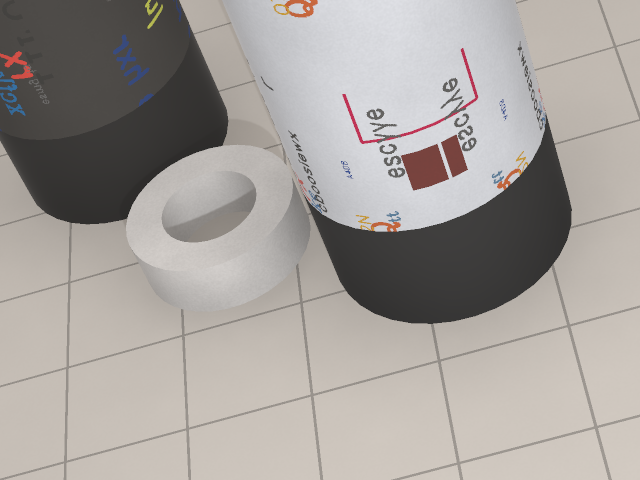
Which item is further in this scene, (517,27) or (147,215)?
(147,215)

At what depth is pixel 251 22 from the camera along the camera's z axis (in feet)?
1.511

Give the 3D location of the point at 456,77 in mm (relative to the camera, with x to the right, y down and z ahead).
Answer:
(36, -43, 467)

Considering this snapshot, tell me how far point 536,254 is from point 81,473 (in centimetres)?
15.0

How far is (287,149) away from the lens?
1.652ft

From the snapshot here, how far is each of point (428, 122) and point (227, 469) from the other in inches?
4.66

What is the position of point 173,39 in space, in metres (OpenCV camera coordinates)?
(-0.048, -0.066, 0.580)

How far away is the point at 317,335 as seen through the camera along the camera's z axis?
1.759 feet

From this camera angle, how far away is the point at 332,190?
1.631 feet

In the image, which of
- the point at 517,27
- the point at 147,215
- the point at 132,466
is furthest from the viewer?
the point at 147,215

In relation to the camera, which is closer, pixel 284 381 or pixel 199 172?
pixel 284 381

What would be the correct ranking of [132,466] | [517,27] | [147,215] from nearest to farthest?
[517,27]
[132,466]
[147,215]

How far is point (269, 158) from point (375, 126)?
0.105 m

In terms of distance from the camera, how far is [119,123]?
57.5 cm

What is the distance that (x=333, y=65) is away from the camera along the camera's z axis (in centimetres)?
45.7

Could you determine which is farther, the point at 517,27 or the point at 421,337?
the point at 421,337

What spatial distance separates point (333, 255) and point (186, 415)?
6.5 cm

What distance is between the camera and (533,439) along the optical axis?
19.06 inches

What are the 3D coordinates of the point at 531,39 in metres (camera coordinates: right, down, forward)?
(0.072, -0.069, 0.605)

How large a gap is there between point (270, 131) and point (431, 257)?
0.125 meters

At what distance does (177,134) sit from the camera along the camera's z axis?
1.940 ft

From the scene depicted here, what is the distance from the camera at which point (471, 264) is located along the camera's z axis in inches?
20.03

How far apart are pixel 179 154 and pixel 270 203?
0.053m
